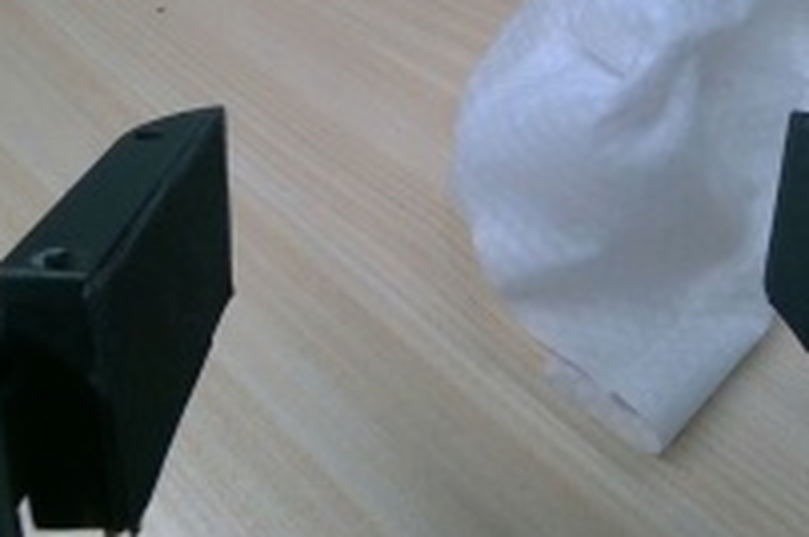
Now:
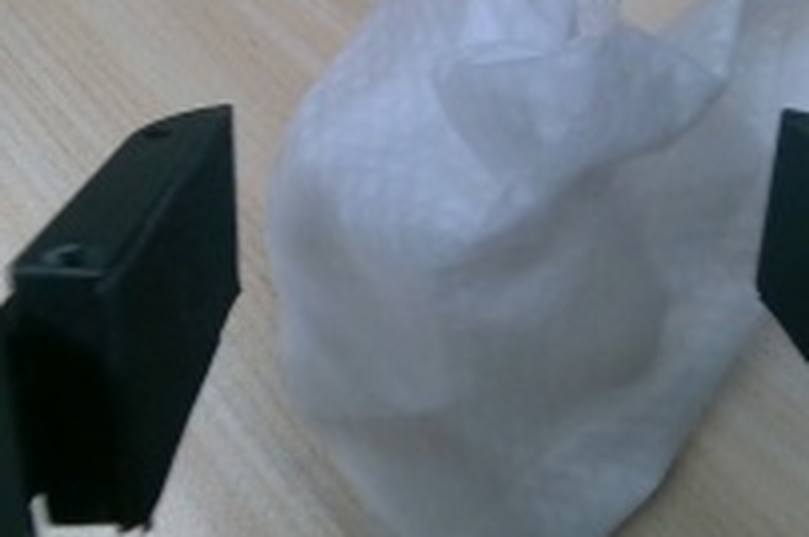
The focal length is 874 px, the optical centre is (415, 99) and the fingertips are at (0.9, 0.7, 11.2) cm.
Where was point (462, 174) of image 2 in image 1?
[597, 80]
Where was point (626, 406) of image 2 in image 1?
[733, 271]
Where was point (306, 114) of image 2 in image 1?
[475, 81]
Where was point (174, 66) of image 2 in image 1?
[351, 103]
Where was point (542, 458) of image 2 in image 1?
[677, 300]
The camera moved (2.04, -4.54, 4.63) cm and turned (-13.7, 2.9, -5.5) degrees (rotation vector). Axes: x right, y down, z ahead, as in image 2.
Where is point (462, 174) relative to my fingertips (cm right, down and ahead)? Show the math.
In image 1: (597, 80)
Lens distortion: small
Without the rotation = (597, 80) rotated by (13.7, -2.9, 5.5) degrees = (567, -117)
Shift in y = -117 - 174 = -291 px
Pixels from centre = -117 - 99 = -216 px
Depth = (focal length · move down - pixels from centre · move ahead) / shift = (874 · (-4.54) - (-216) · 4.63) / (-291) = (-3967.96 - (-1000.08)) / (-291) = -2967.88 / (-291) = 10.2 cm
Right of the camera = (x - centre x) · depth / focal length = (462 - 415) · 10.2 / 874 = 0.5 cm
Down from the camera = (y - centre y) · depth / focal length = (174 - 99) · 10.2 / 874 = 0.9 cm
Offset = (right, down, depth) - fingertips = (0.5, 0.9, 10.2) - (0.9, 0.7, 11.2) = (-0.4, 0.2, -1.0) cm
Between the fingers? yes
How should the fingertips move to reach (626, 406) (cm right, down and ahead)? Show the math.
In image 1: (733, 271)
Lens distortion: small
Without the rotation = (733, 271) rotated by (13.7, -2.9, 5.5) degrees = (670, 85)
Shift in y = 85 - 406 = -321 px
Pixels from centre = 85 - 99 = -14 px
Depth = (focal length · move down - pixels from centre · move ahead) / shift = (874 · (-4.54) - (-14) · 4.63) / (-321) = (-3967.96 - (-64.82)) / (-321) = -3903.14 / (-321) = 12.2 cm
Right of the camera = (x - centre x) · depth / focal length = (626 - 415) · 12.2 / 874 = 2.9 cm
Down from the camera = (y - centre y) · depth / focal length = (406 - 99) · 12.2 / 874 = 4.3 cm
Offset = (right, down, depth) - fingertips = (2.9, 4.3, 12.2) - (0.9, 0.7, 11.2) = (2.0, 3.6, 1.0) cm
Between the fingers? no
